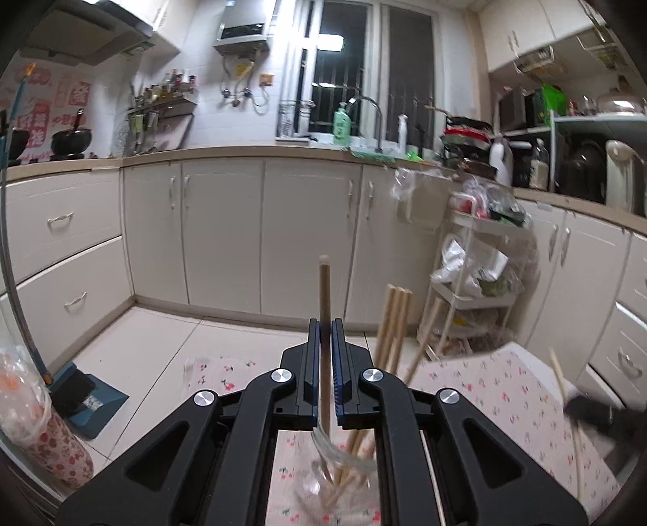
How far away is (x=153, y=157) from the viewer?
2.782ft

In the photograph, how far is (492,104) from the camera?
113.6cm

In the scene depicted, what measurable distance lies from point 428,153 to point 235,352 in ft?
5.186

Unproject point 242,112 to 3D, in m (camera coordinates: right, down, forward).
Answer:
(-0.489, -0.927, 1.275)

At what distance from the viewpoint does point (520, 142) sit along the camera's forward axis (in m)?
0.883

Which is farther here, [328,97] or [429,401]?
[328,97]

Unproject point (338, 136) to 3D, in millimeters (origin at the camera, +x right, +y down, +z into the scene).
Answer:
(100, -763, 1356)

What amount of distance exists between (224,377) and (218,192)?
0.824 m

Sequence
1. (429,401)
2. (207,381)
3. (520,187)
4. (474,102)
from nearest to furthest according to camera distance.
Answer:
(429,401), (207,381), (520,187), (474,102)

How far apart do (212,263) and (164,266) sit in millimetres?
272

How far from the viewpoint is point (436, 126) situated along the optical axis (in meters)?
1.386

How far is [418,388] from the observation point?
0.281 metres

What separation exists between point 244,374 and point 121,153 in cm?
174.7

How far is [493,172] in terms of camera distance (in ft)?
2.964

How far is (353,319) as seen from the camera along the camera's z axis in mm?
1097

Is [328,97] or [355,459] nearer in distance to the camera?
[355,459]

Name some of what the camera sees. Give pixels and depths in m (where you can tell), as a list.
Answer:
- cherry-print worktop [505, 405]: 0.228 m
- darker wooden chopstick [324, 283]: 0.142 m
- glass jar [339, 482]

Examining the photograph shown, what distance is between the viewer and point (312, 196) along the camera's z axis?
0.921 metres
